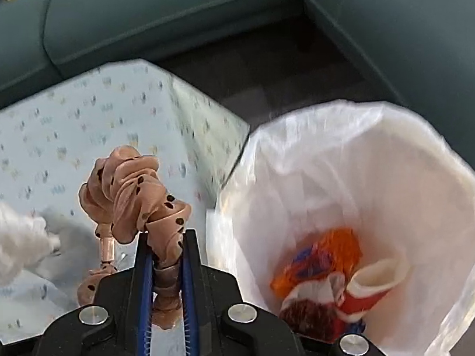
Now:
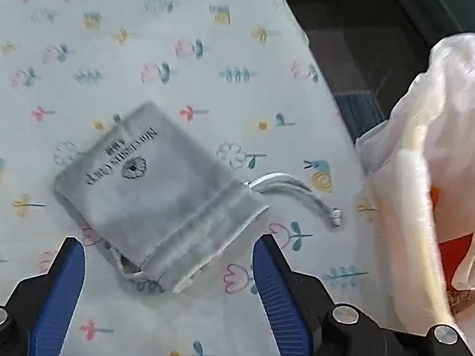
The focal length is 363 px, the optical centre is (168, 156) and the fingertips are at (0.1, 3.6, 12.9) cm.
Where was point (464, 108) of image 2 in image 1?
[290, 170]
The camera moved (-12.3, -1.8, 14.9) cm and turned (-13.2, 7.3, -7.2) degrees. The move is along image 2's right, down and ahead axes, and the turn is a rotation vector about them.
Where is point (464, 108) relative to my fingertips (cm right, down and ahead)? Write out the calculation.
Same point in image 1: (290, 170)
Lens distortion: too large to triangulate
Depth: about 17.7 cm
Right of the camera: about 19.4 cm
Down from the camera: about -3.1 cm
Offset = (right, down, depth) - fingertips = (19.4, -3.1, 17.7) - (0.1, 3.6, 12.9) = (19.3, -6.7, 4.8) cm
Between the fingers? no
